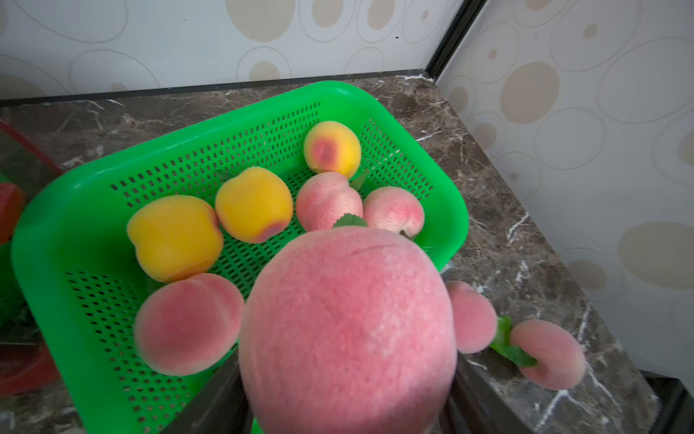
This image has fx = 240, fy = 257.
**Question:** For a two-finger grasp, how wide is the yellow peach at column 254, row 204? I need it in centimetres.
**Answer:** Looks like 7.7 cm.

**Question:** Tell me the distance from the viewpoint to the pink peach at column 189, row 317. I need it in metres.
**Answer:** About 0.188 m.

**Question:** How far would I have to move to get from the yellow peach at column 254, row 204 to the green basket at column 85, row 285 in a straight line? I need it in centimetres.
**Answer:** 14.2 cm

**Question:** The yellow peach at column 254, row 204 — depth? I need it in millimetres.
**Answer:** Its depth is about 252 mm.

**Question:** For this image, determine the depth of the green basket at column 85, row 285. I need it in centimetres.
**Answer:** Looks like 19.2 cm.

